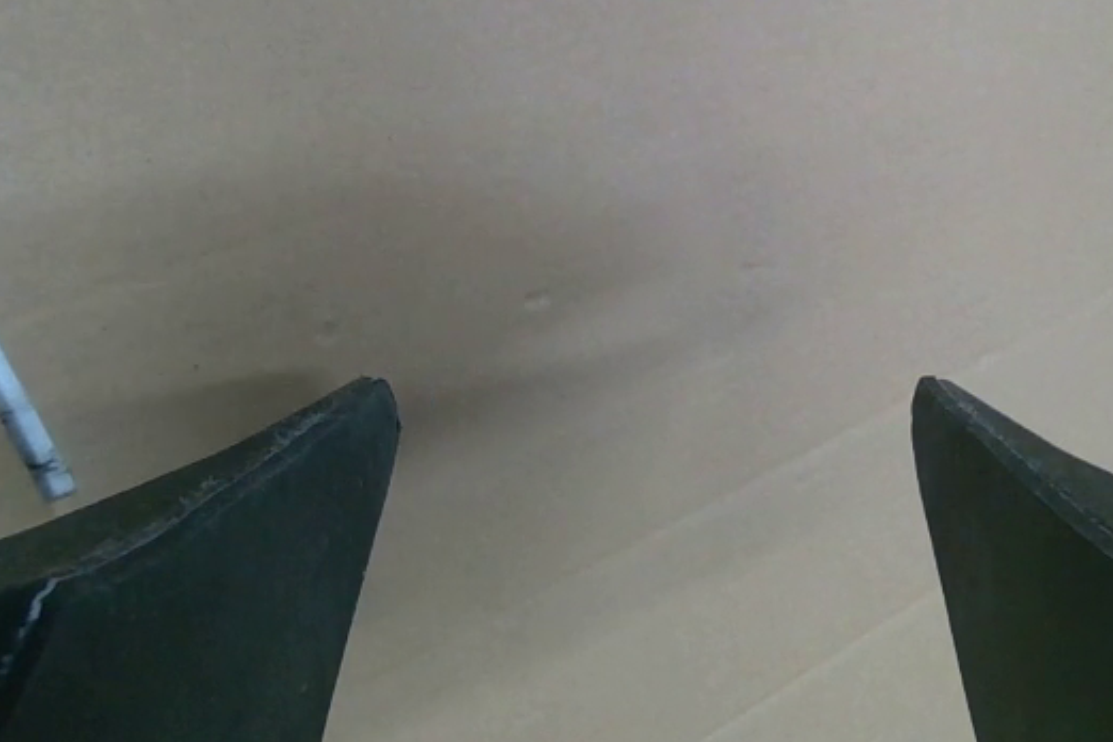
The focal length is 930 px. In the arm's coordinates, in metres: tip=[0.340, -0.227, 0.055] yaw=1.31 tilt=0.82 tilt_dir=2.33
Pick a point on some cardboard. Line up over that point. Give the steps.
Cardboard: at (557, 90)
Where the gripper would land: (559, 342)
Error right in the picture ≈ 0.000 m
Error up in the picture ≈ 0.049 m
Picture right, in the arm's axes = (cos(yaw), sin(yaw)) = (cos(1.31), sin(1.31)) = (0.258, 0.966)
Picture up, in the arm's axes = (-sin(yaw), cos(yaw)) = (-0.966, 0.258)
Move = error right × picture right + error up × picture up = 0.000 × (0.258, 0.966) + 0.049 × (-0.966, 0.258) = (-0.047, 0.013) m
Target = tip + move = (0.340, -0.227) + (-0.047, 0.013) = (0.293, -0.214) m
Length of the move = √((-0.047)² + 0.013²) = 0.049 m
Already lined up (within 0.02 m)? 0.049 ≥ 0.02, so no
